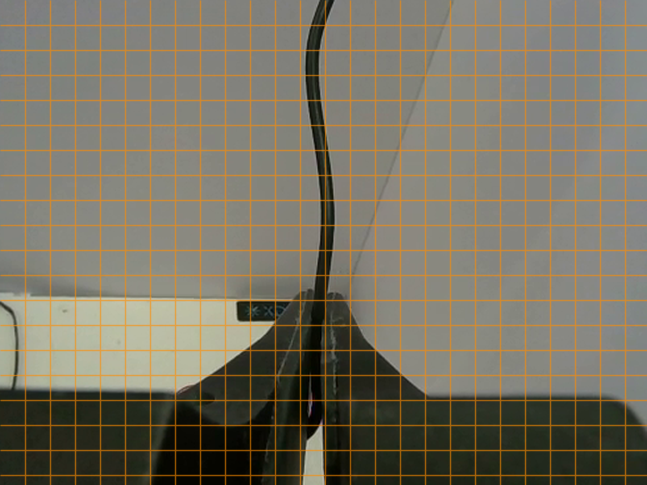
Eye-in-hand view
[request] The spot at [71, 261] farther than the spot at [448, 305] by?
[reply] 7.0 inches, approximately.
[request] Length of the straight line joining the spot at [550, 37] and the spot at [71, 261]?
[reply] It's about 22.0 inches.
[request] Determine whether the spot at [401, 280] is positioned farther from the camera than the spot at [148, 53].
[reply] Yes
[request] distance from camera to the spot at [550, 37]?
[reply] Looks like 13.1 inches.
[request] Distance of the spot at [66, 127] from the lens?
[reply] 19.7 inches from the camera.
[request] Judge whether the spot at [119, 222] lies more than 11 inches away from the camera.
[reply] Yes
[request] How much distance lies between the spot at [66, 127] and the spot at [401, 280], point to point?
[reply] 14.4 inches or so.
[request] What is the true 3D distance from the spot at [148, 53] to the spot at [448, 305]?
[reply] About 13.6 inches apart.
